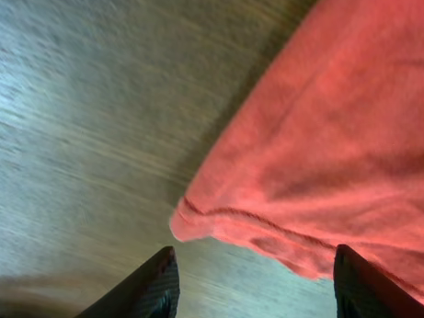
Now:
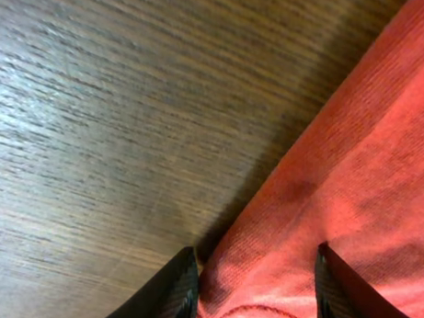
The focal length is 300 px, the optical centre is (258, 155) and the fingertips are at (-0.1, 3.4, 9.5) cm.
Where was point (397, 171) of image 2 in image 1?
[357, 85]
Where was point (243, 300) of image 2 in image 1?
[229, 202]
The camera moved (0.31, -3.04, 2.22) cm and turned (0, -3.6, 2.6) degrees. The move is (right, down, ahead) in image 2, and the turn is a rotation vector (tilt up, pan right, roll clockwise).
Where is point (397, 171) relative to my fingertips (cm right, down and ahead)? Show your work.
Match in image 1: (357, 85)
Lens distortion: small
Corrected for the turn = (357, 85) rotated by (0, 3.6, -2.6) degrees = (375, 78)
Disparity in y = 78 - 171 = -93 px
Pixels from centre = 78 - 155 = -77 px
Depth = (focal length * move down - pixels from centre * move ahead) / disparity = (300 * (-3.04) - (-77) * 2.22) / (-93) = (-912 - (-170.94)) / (-93) = -741.06 / (-93) = 8.0 cm
Right of the camera = (x - centre x) * depth / focal length = (397 - 258) * 8.0 / 300 = 3.7 cm
Down from the camera = (y - centre y) * depth / focal length = (171 - 155) * 8.0 / 300 = 0.4 cm
Offset = (right, down, depth) - fingertips = (3.7, 0.4, 8.0) - (-0.1, 3.4, 9.5) = (3.8, -3.0, -1.5) cm
Between the fingers? no
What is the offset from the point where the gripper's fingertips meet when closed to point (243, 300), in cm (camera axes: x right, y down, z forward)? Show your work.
Match in image 1: (229, 202)
Lens distortion: small
Corrected for the turn = (229, 202) rotated by (0, 3.6, -2.6) degrees = (250, 203)
Disparity in y = 203 - 300 = -97 px
Pixels from centre = 203 - 155 = 48 px
Depth = (focal length * move down - pixels from centre * move ahead) / disparity = (300 * (-3.04) - 48 * 2.22) / (-97) = (-912 - 106.56) / (-97) = -1018.56 / (-97) = 10.5 cm
Right of the camera = (x - centre x) * depth / focal length = (243 - 258) * 10.5 / 300 = -0.5 cm
Down from the camera = (y - centre y) * depth / focal length = (300 - 155) * 10.5 / 300 = 5.1 cm
Offset = (right, down, depth) - fingertips = (-0.5, 5.1, 10.5) - (-0.1, 3.4, 9.5) = (-0.4, 1.7, 1.0) cm
Between the fingers? no
